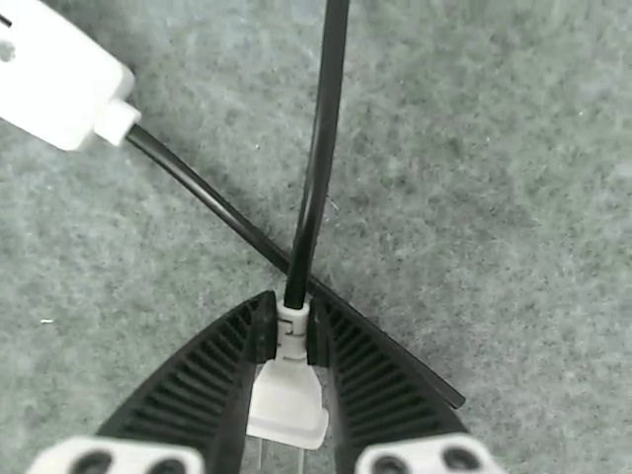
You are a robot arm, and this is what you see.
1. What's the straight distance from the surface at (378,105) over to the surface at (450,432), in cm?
9.6
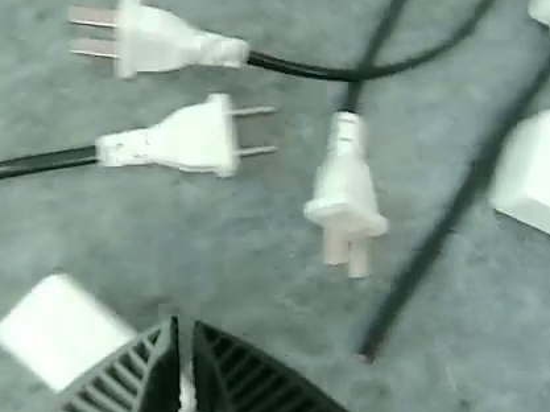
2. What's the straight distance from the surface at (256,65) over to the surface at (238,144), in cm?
2.8
